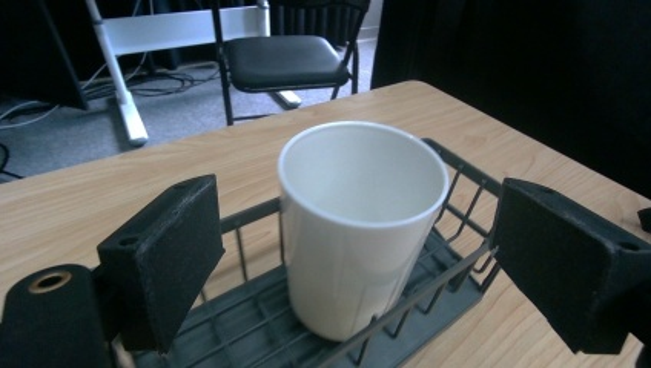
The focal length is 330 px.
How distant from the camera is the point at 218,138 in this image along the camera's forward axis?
413mm

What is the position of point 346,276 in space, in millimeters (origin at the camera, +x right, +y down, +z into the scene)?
(9, 40, 144)

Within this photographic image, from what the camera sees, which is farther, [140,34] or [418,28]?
[140,34]

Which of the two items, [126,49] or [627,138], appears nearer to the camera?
[627,138]

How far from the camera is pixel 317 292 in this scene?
0.522 ft

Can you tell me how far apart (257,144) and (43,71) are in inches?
54.71

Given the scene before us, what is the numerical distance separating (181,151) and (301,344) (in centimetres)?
27.9

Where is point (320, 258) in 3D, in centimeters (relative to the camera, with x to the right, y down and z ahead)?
(-0.2, 3.1, 14.1)

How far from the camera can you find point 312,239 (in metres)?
0.136

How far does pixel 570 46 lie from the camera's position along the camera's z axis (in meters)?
1.031

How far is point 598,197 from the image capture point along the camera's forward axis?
1.223 feet

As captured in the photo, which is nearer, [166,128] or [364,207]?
[364,207]

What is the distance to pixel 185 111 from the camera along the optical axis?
1624 millimetres

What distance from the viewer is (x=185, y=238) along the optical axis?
0.078 m

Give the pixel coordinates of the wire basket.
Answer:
(461, 190)

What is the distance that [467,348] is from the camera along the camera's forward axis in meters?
0.234

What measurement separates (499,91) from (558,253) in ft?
4.577

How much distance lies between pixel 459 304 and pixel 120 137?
1581 millimetres
